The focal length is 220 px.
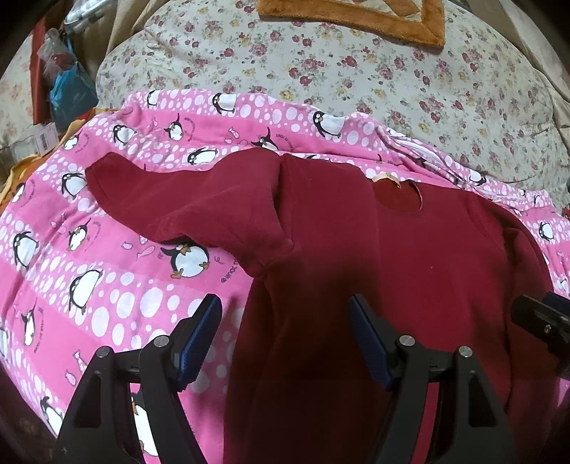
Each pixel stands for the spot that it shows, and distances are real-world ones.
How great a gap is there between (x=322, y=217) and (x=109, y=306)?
0.640 feet

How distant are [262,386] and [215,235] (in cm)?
9.1

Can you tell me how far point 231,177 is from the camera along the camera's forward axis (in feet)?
0.57

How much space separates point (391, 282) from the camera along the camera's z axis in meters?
0.15

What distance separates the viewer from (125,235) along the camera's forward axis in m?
0.19

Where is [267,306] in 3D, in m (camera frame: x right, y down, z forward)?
(-0.011, 0.041, 0.130)

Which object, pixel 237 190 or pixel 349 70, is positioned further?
pixel 349 70

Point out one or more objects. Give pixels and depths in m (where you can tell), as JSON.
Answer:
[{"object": "orange plush-bordered mat", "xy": [356, 18]}, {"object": "pink penguin-print blanket", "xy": [106, 285], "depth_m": 0.137}]

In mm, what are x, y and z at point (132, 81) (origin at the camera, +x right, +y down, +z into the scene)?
(-399, -411, 352)

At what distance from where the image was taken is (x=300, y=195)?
0.21 m

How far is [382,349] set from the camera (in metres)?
0.07

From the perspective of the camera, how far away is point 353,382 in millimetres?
100

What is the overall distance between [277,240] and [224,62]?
1.480ft

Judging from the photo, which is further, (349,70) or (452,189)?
(349,70)

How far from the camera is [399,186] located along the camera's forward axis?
0.928 feet

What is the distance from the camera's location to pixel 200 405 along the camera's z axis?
0.09m

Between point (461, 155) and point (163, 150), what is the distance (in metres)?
0.56

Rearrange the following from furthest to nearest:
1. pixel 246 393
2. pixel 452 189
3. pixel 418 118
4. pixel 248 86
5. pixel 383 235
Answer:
pixel 248 86 → pixel 418 118 → pixel 452 189 → pixel 383 235 → pixel 246 393
